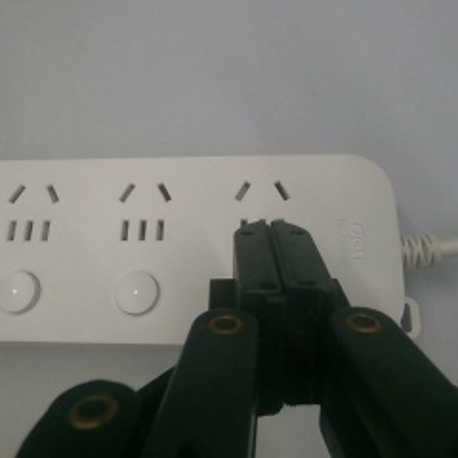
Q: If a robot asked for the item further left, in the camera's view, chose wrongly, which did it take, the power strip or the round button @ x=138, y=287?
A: the round button
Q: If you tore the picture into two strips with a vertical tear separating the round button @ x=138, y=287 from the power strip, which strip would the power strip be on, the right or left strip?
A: left
